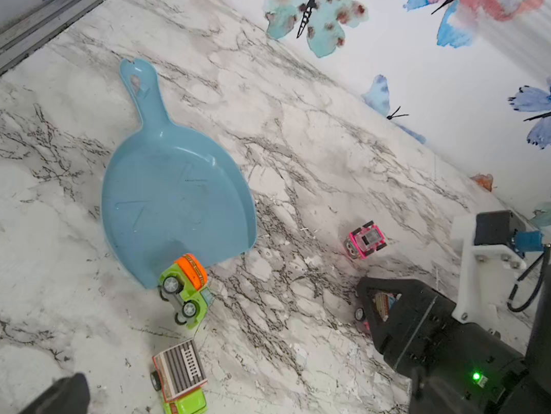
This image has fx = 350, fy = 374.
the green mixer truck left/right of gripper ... Left.
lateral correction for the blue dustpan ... Left.
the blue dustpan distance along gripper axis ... 0.232 m.
